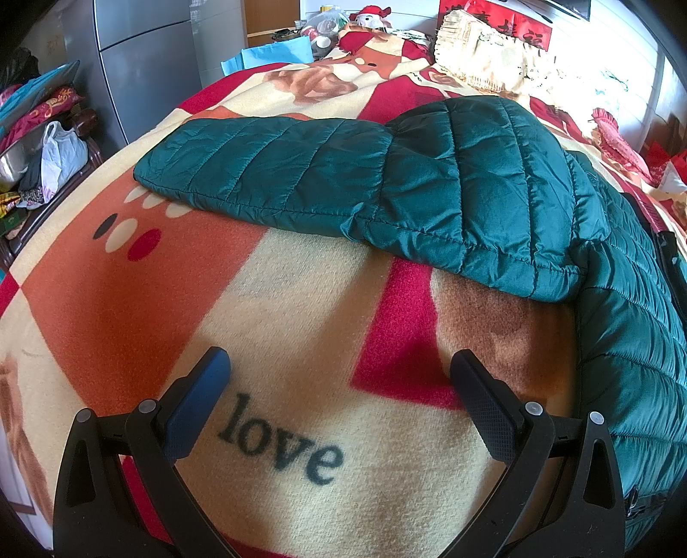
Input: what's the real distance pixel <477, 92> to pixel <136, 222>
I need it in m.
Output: 0.743
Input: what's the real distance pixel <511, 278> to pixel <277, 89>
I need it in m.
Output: 0.393
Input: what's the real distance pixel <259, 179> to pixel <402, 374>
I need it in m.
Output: 0.144
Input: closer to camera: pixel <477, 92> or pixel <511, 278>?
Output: pixel <511, 278>
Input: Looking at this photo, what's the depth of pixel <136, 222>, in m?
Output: 0.171
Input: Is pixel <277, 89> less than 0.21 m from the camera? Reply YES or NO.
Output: NO
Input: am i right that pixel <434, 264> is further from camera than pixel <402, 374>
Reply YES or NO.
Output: YES
